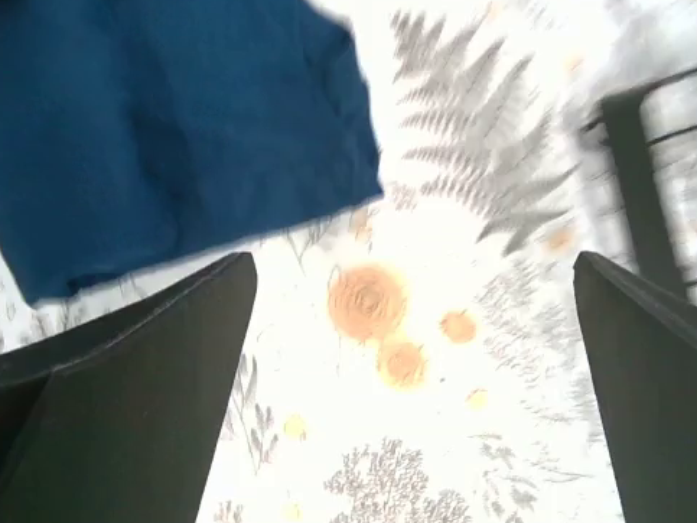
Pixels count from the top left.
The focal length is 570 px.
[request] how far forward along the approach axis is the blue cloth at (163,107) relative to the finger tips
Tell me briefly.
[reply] 5.3 inches forward.
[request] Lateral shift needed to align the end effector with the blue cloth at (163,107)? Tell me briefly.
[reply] Something like 5.0 inches left.
